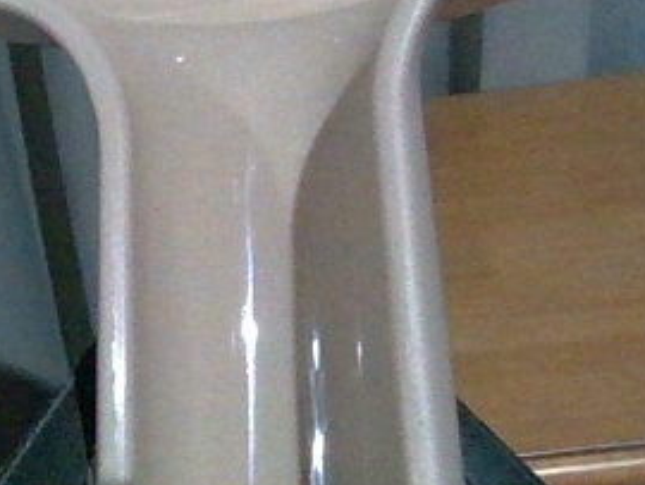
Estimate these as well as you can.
The camera is separated from point (175, 154) by 94 millimeters.
The depth of point (507, 345) minus the depth of point (125, 452) comes out to 488 millimeters.
The camera is separated from point (225, 395) by 85 millimeters.
Seen from the camera, point (63, 206) lies at a depth of 860 millimeters.
Between point (113, 118) and point (502, 220), the nearer to the camera turns out to be point (113, 118).
A straight line from point (63, 206) to point (502, 220) would be 406 millimeters long.
Point (175, 154) lies at a distance from point (225, 395) of about 24 millimeters.
Measured point to point, point (113, 118) and point (507, 345) are 500 millimeters apart.
